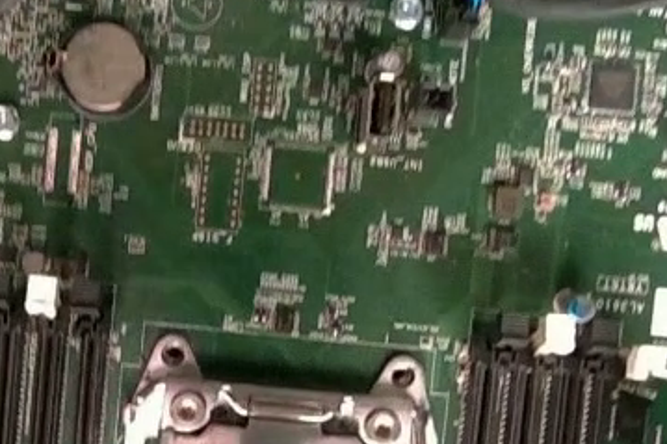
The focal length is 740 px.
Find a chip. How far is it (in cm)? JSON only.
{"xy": [610, 78], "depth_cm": 17.7}
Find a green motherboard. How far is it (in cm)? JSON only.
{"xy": [322, 190], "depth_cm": 17.8}
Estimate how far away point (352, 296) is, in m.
0.179
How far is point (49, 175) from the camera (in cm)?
17.9
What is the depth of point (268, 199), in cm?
17.9
